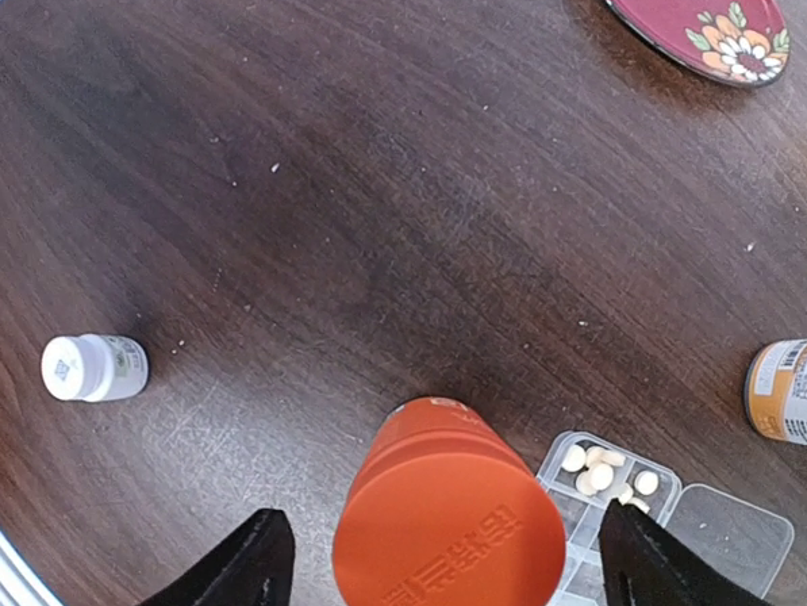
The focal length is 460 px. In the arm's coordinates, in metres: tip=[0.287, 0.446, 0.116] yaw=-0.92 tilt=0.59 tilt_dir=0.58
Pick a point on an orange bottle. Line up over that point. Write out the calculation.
Orange bottle: at (449, 530)
Spot straight below the gripper: (446, 536)
Error right in the picture ≈ 0.001 m
Error up in the picture ≈ 0.003 m
Picture right, in the arm's axes = (cos(yaw), sin(yaw)) = (cos(-0.92), sin(-0.92)) = (0.606, -0.796)
Picture up, in the arm's axes = (-sin(yaw), cos(yaw)) = (0.796, 0.606)
Move = error right × picture right + error up × picture up = 0.001 × (0.606, -0.796) + 0.003 × (0.796, 0.606) = (0.003, 0.001) m
New position = tip + move = (0.287, 0.446) + (0.003, 0.001) = (0.290, 0.447) m
Length of the move = √(0.003² + 0.001²) = 0.003 m
Lined up to begin with (within 0.02 m)? 0.003 < 0.02, so yes
